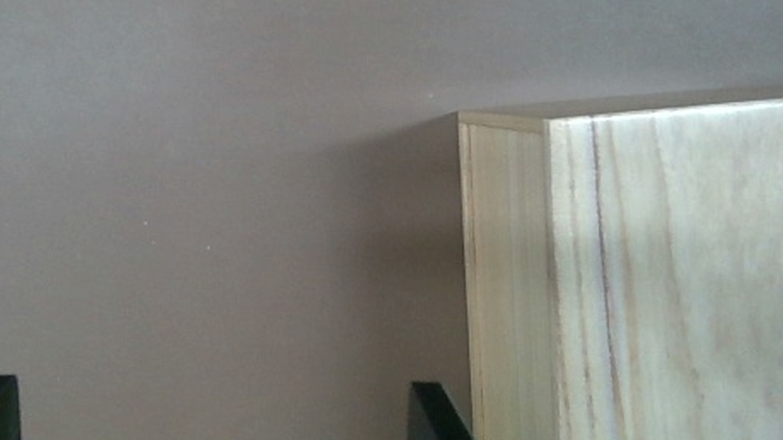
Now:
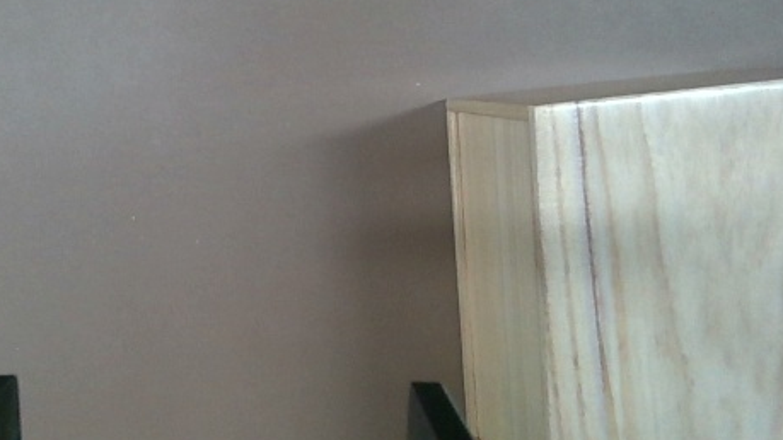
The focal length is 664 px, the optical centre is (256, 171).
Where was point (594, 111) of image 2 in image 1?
[608, 125]
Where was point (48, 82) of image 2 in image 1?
[64, 87]
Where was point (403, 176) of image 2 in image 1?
[414, 187]
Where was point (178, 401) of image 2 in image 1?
[186, 407]
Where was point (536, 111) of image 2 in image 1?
[551, 124]
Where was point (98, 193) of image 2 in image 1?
[111, 198]
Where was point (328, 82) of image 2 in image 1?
[341, 92]
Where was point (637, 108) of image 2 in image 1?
[651, 123]
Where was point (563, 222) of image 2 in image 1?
[576, 235]
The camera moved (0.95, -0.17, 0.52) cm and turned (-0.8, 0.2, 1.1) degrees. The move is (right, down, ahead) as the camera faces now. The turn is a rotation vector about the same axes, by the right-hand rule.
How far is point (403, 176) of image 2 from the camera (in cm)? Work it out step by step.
Match in image 1: (414, 187)
Lens distortion: small
Corrected for the turn = (414, 187) rotated by (0.8, -0.2, -1.1) degrees = (412, 175)
Parallax in x = 412 − 403 = 9 px, too small to triangulate
Depth by eye ≈ 63.7 cm
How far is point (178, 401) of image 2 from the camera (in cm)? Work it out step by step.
Match in image 1: (186, 407)
Lens distortion: small
Corrected for the turn = (186, 407) rotated by (0.8, -0.2, -1.1) degrees = (188, 398)
Parallax in x = 188 − 178 = 10 px
Pixels from centre = 188 − 256 = -68 px
Depth = (focal length × move right − pixels from centre × move ahead) / parallax = (664 × 0.95 − (-68) × 0.52) / 10 = (630.8 − (-35.36)) / 10 = 666.16 / 10 = 66.6 cm
